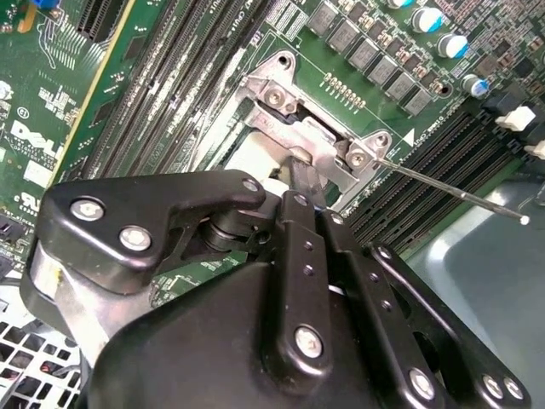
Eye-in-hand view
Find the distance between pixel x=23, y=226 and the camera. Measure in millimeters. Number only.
184
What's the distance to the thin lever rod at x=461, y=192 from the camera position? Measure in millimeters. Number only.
108
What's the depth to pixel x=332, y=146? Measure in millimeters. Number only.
152
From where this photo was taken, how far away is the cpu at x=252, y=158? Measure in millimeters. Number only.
151
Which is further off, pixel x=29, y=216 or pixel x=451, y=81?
pixel x=29, y=216
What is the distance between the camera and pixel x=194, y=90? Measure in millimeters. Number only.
142
